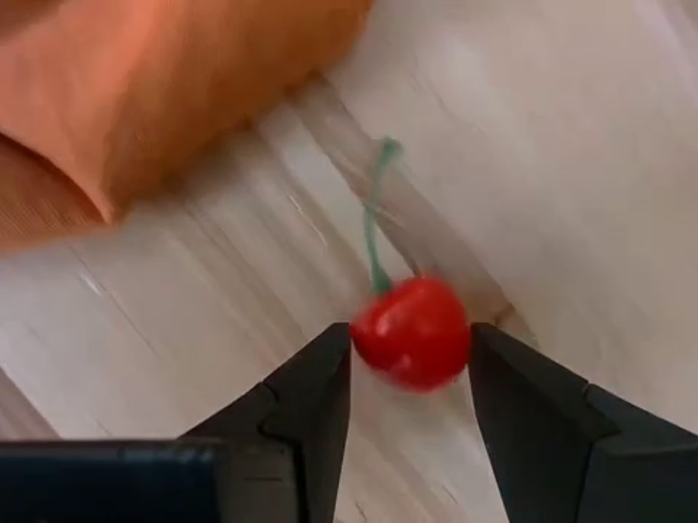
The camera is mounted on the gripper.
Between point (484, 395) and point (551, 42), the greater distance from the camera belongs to point (551, 42).
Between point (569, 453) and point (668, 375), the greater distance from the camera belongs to point (668, 375).
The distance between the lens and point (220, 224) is 4.5 inches.
